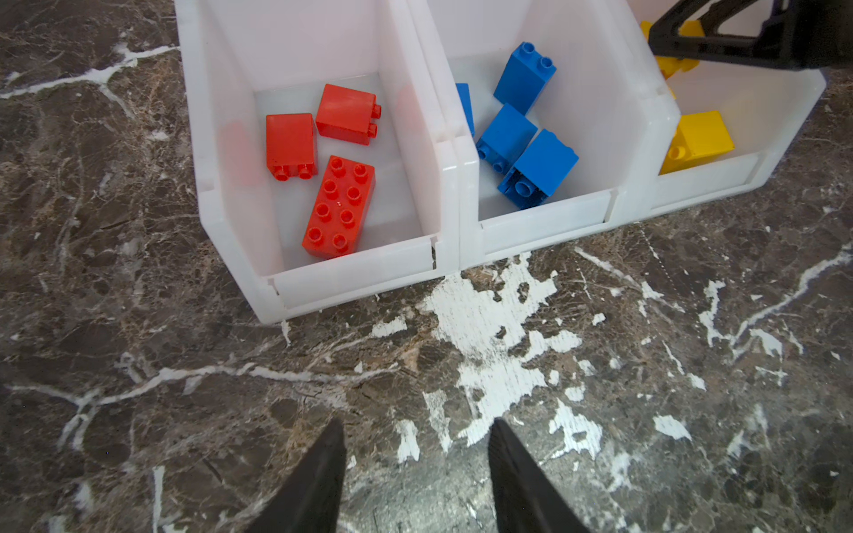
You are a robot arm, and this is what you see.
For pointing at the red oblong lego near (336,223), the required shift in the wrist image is up.
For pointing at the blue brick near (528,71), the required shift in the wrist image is up.
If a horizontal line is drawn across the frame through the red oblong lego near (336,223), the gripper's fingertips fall below it.
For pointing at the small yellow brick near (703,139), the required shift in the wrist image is up.
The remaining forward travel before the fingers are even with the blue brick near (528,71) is 7.4 inches.
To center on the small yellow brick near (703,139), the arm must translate right.
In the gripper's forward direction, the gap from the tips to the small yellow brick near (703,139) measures 6.8 inches.
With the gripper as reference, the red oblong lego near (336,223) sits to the left.
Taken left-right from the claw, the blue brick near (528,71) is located 3.3 inches to the right.
